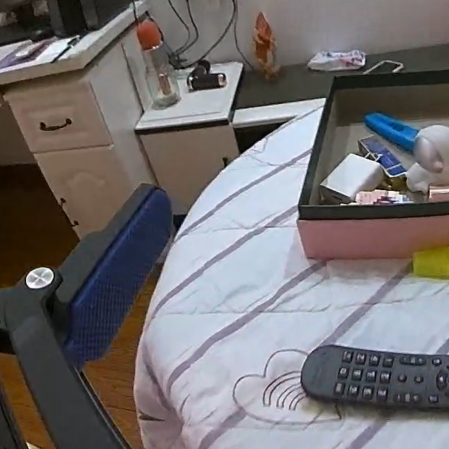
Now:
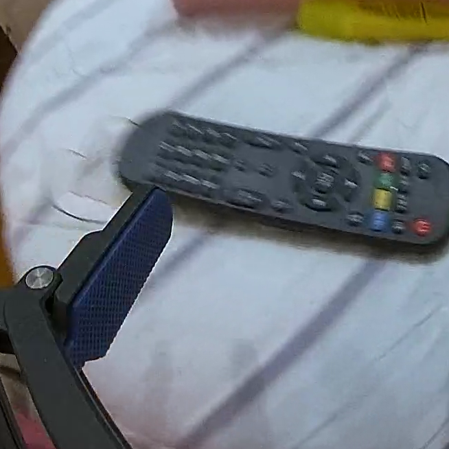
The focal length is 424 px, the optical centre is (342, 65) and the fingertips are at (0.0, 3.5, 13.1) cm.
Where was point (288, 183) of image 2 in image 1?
[434, 385]
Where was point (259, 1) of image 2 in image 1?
[379, 254]
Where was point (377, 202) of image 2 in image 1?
out of view
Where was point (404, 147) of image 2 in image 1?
out of view
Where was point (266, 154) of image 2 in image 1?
[415, 368]
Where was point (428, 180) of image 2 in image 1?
out of view
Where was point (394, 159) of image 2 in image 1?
out of view
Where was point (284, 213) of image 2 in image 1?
[435, 403]
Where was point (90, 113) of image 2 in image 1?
[261, 345]
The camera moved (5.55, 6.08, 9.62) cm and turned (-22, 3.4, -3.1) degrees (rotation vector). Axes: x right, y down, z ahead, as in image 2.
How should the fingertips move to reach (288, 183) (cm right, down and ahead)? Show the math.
Match in image 1: (434, 385)
Lens distortion: too large to triangulate
Estimated depth ≈ 16.6 cm
Right of the camera ≈ -2.2 cm
Down from the camera ≈ 4.8 cm
From the fingertips = (right, down, depth) - fingertips = (-2.2, 4.8, 16.6) - (0.0, 3.5, 13.1) = (-2.2, 1.3, 3.5) cm
Between the fingers? no
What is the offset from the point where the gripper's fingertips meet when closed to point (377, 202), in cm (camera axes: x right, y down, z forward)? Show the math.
Match in image 1: out of view, so can't triangulate
Estimated depth ≈ 15.9 cm
Right of the camera ≈ 1.4 cm
Down from the camera ≈ 5.4 cm
From the fingertips = (right, down, depth) - fingertips = (1.4, 5.4, 15.9) - (0.0, 3.5, 13.1) = (1.4, 1.9, 2.8) cm
Between the fingers? no
